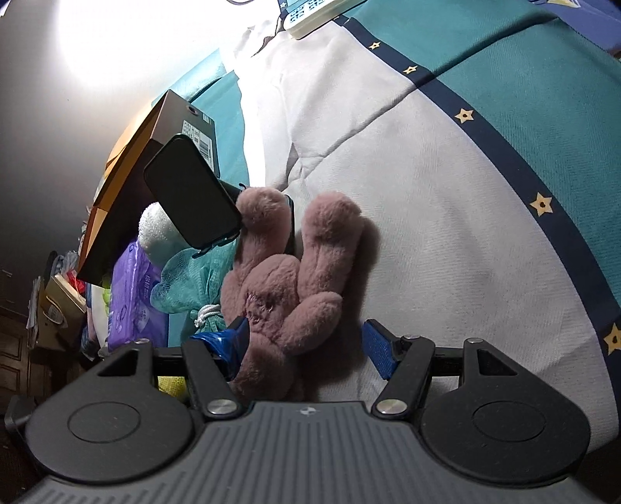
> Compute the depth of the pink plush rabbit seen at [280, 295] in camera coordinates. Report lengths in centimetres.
17.9 centimetres
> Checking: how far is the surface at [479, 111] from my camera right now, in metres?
0.170 metres
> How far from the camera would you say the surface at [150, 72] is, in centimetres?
54.8 centimetres
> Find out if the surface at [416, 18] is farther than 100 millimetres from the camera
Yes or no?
Yes
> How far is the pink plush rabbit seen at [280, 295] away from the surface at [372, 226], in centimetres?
8.0 centimetres
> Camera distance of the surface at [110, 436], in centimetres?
3.8 centimetres
